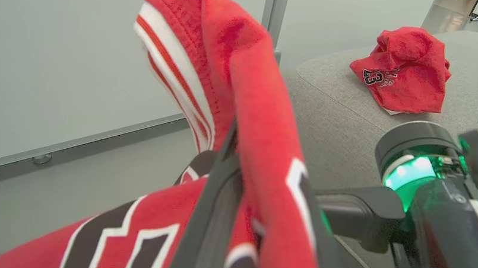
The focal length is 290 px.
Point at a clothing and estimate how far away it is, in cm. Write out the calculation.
Pixel: (402, 70)
Opposite edges: (399, 28), (401, 111)
Span in pixels = √((401 - 399)² + (111 - 28)²) = 83 px
Real span ≈ 12.9 cm
Distance from the camera = focal length × real span / span in pixels = 290 × 12.9 / 83 = 45.1 cm
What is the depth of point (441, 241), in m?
0.10
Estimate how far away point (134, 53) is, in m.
0.62
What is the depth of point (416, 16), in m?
1.31
